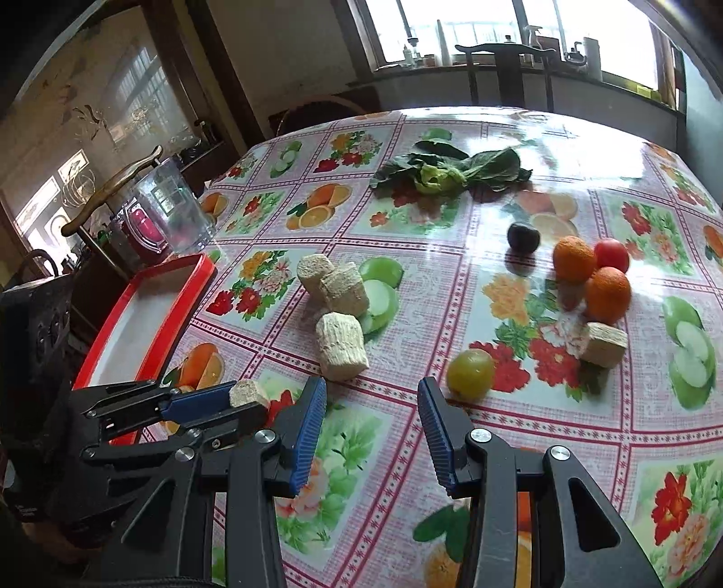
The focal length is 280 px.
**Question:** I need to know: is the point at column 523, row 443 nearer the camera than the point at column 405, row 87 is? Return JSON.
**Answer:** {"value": true}

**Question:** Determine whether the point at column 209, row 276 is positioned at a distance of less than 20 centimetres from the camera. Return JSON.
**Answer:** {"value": false}

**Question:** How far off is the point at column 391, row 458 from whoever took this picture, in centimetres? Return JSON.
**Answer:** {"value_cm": 13.0}

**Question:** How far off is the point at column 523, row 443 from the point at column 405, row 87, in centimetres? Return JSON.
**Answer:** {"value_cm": 161.1}

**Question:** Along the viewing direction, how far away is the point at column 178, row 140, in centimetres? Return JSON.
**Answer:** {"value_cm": 100.3}

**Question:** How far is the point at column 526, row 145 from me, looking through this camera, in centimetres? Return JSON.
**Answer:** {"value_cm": 25.9}

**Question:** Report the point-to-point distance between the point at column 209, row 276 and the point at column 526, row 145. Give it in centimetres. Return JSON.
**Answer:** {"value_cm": 41.2}

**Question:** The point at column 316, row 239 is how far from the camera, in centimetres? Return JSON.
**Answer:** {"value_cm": 27.2}

